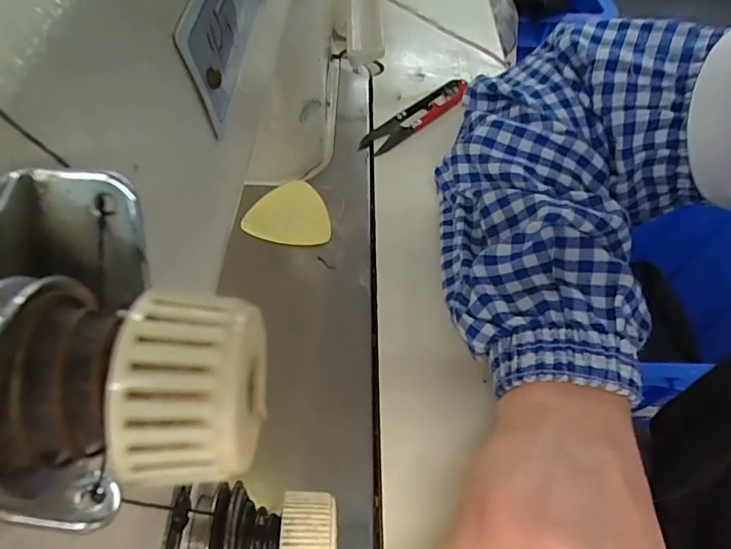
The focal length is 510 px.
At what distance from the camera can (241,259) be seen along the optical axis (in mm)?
302

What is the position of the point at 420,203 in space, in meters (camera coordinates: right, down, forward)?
(0.037, -0.048, 0.341)

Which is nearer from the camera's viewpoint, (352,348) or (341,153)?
(352,348)

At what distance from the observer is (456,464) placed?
23.7cm

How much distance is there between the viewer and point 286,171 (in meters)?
0.341

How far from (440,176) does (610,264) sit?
0.117m

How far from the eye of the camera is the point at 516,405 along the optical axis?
0.216 m

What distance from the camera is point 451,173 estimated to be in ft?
0.992

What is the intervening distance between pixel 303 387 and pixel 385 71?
0.278 m

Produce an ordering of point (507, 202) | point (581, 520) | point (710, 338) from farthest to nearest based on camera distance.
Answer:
1. point (710, 338)
2. point (507, 202)
3. point (581, 520)

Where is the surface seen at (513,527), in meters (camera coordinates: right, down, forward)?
(0.049, 0.084, 0.168)

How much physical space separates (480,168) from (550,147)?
1.50 inches

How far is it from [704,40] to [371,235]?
0.673 ft

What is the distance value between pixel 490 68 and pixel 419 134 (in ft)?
0.427

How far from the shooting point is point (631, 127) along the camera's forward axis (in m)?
0.257

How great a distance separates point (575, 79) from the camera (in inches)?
11.08

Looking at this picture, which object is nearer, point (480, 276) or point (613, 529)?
point (613, 529)

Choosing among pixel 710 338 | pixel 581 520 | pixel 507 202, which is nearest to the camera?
pixel 581 520

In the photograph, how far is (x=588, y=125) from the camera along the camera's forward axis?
0.281 m

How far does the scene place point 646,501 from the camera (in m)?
0.187

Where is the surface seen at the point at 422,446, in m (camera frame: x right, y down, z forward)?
(0.027, 0.082, 0.243)

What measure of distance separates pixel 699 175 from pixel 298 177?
9.31 inches

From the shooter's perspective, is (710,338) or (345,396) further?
(710,338)
